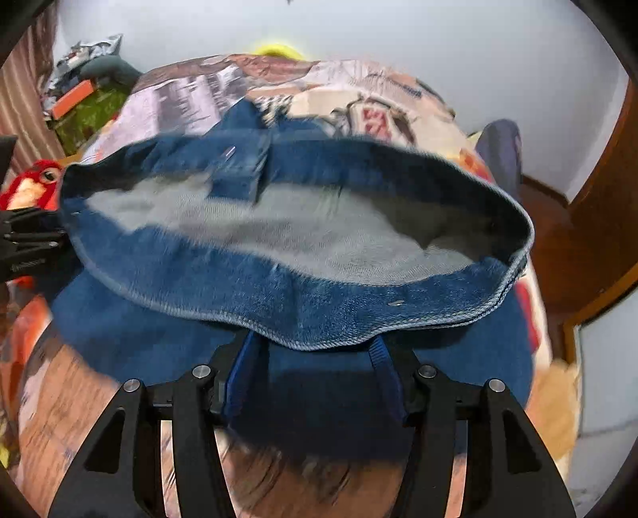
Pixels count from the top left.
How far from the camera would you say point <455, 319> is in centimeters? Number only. 9.7
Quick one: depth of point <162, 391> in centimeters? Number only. 6.4
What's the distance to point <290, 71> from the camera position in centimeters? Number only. 38.2
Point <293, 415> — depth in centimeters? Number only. 10.5
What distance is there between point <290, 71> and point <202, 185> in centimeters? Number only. 39.5
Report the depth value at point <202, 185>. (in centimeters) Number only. 16.8
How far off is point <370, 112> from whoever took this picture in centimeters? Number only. 27.9
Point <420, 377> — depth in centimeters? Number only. 6.9
